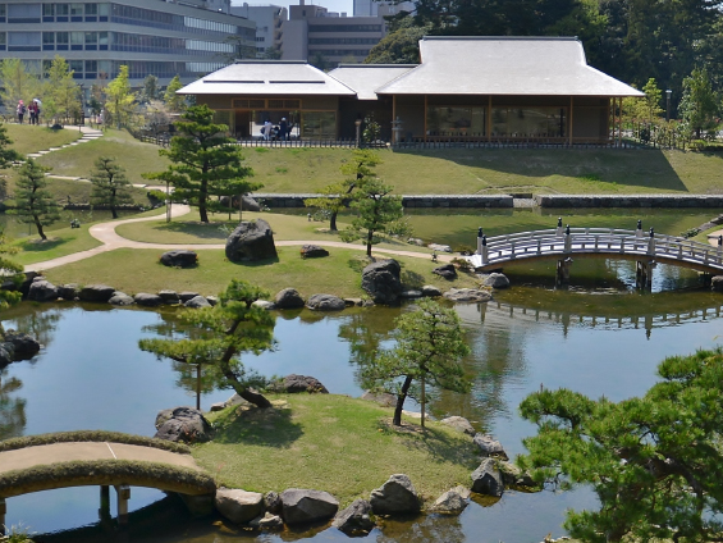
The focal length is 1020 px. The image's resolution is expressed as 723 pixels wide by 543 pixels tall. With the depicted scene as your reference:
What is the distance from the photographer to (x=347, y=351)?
30311 mm

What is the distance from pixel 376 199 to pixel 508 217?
18.0m

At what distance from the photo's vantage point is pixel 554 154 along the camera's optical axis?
66009mm

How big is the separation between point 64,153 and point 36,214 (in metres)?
23.7

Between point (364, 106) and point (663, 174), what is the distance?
69.5 feet

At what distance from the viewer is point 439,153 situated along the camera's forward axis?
2602 inches

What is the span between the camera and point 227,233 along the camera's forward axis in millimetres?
42719

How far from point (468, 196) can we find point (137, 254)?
25.5 m

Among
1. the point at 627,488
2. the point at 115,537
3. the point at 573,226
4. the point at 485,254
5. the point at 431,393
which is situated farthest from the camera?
the point at 573,226

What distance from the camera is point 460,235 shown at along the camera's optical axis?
48996 millimetres

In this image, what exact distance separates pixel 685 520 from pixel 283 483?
8555mm

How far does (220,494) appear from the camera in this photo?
62.1 ft

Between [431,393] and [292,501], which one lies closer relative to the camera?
[292,501]

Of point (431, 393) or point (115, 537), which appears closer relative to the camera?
point (115, 537)

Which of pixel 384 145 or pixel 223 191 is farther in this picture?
pixel 384 145

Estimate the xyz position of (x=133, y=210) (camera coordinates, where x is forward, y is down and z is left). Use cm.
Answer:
(5609, -334, 1253)

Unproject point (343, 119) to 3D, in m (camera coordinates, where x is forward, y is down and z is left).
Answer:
(71.81, -10.67, 1.26)

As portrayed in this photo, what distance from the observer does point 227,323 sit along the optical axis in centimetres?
2657

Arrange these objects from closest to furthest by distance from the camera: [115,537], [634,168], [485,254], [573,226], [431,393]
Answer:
[115,537], [431,393], [485,254], [573,226], [634,168]

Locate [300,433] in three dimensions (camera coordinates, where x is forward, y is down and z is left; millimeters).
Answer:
(21431, 3400, 1290)

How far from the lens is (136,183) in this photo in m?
59.7

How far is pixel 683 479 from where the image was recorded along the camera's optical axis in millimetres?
15207

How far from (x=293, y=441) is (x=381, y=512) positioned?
9.43 ft
